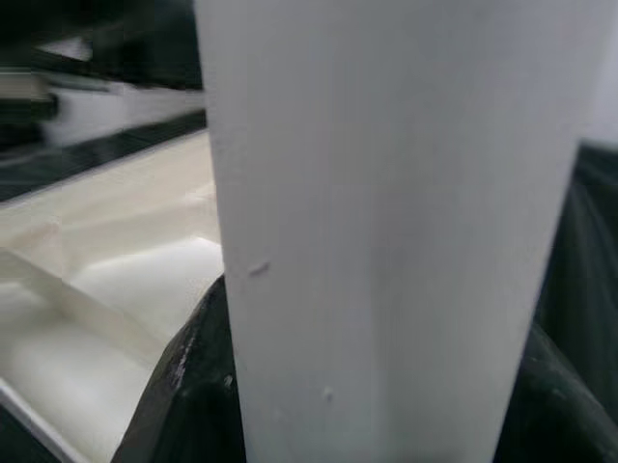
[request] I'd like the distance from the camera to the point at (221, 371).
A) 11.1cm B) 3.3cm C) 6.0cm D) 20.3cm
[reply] C
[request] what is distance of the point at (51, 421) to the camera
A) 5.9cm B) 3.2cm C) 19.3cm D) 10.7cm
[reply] C
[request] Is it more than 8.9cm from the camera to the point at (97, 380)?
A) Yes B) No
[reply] A
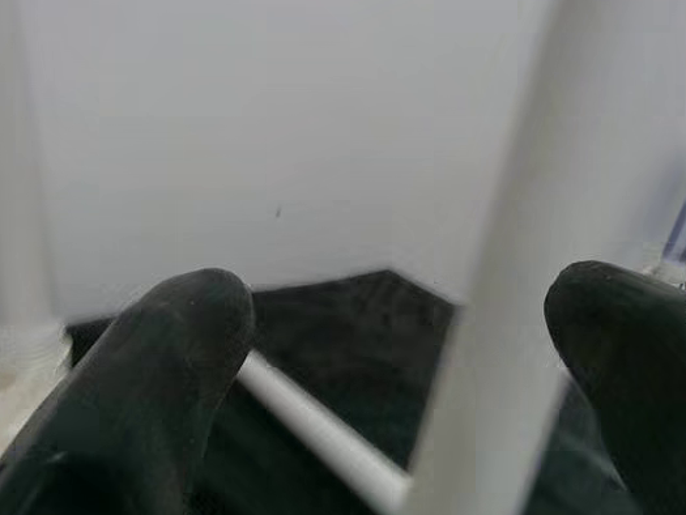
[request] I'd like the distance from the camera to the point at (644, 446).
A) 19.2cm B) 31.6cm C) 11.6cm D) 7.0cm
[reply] D
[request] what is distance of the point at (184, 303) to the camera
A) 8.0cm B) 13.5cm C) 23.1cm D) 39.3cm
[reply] A
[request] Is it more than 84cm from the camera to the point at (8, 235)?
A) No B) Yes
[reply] A
